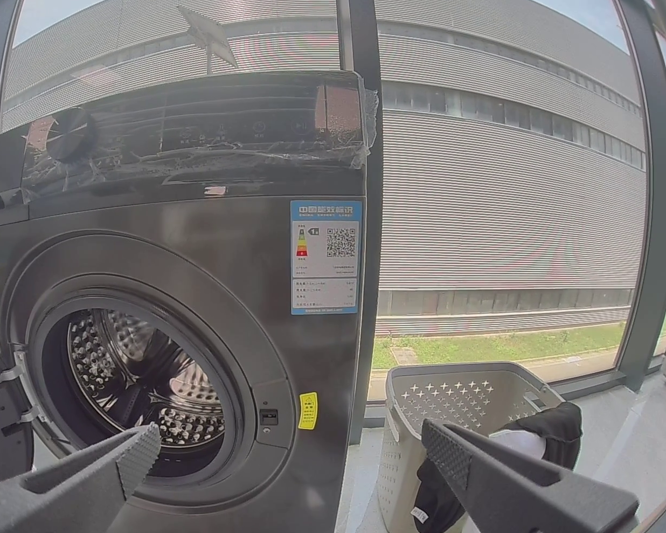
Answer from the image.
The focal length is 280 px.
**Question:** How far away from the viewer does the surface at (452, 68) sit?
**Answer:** 887mm

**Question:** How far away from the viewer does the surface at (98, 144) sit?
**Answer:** 207mm

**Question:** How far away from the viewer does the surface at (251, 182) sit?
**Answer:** 237mm

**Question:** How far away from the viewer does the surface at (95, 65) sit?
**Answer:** 739mm

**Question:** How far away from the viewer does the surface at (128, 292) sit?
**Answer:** 245mm

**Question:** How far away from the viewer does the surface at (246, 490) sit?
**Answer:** 300mm

